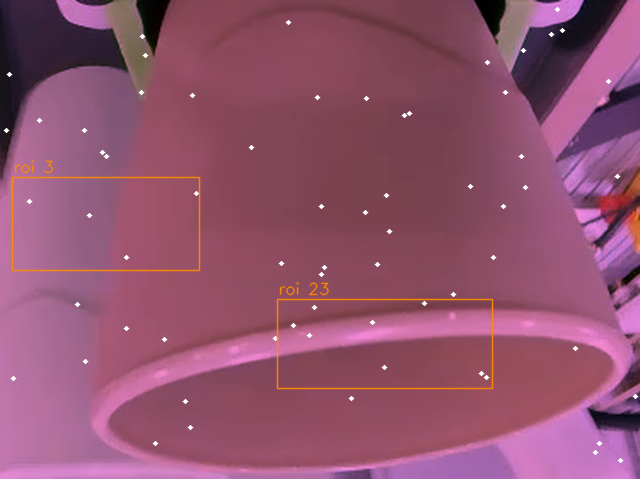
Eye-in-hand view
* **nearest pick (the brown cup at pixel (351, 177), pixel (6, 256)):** brown cup at pixel (351, 177)
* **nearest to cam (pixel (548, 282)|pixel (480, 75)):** pixel (548, 282)
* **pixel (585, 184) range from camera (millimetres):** 682
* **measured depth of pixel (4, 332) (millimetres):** 169
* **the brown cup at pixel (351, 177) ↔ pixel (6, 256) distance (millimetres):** 162
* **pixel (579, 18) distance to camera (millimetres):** 250
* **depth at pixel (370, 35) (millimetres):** 84
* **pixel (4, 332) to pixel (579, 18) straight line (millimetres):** 260
